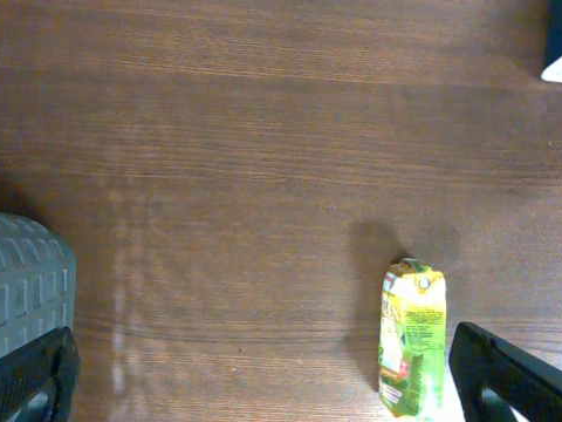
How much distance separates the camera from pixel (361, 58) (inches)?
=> 15.4 in or so.
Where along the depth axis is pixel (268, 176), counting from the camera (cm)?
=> Around 38.3 cm.
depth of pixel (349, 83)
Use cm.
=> About 39.0 cm from the camera.
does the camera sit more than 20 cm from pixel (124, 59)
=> Yes.
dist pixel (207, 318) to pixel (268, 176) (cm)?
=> Somewhere around 15.4 cm.
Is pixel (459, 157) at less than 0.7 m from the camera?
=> Yes.
